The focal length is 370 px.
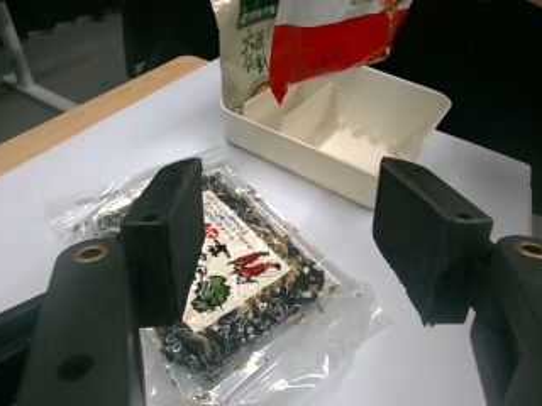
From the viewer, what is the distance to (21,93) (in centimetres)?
164.4

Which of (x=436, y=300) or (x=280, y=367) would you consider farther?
(x=280, y=367)

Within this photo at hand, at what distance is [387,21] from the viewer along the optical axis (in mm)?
314

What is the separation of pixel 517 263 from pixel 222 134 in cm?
42.6

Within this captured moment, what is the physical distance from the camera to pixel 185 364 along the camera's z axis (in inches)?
9.66

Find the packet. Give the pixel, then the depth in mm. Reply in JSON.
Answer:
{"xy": [248, 286], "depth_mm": 295}

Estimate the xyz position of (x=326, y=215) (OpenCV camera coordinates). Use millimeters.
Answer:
(57, 13, 386)

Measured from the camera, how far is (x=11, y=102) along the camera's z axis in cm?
159.3

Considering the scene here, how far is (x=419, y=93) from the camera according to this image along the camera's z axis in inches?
16.91

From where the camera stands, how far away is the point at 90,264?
71 millimetres

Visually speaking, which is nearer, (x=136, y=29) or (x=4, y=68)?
(x=136, y=29)

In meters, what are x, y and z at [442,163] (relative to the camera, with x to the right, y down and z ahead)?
(0.226, -0.052, 0.485)

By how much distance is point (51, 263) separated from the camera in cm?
30.5

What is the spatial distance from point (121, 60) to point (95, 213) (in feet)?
6.48

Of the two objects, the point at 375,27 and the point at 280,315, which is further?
the point at 375,27

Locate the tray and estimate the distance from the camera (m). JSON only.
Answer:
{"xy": [349, 144], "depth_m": 0.482}

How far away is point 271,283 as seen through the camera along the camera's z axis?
11.91 inches

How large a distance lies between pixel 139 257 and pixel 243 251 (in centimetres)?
24.3

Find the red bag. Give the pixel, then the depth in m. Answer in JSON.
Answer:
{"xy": [332, 39], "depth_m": 0.293}

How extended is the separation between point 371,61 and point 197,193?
0.937ft
